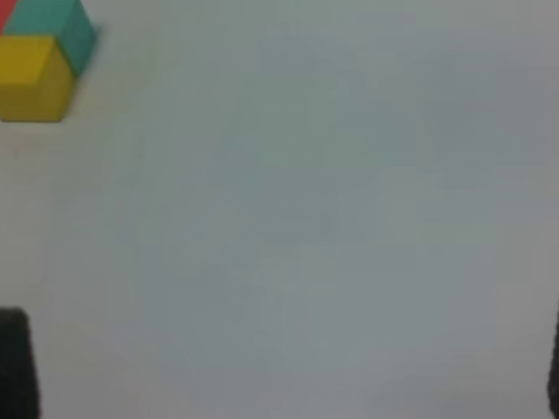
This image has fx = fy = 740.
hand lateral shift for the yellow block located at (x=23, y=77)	Left 12.6cm
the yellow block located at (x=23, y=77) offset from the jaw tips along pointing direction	30.3cm
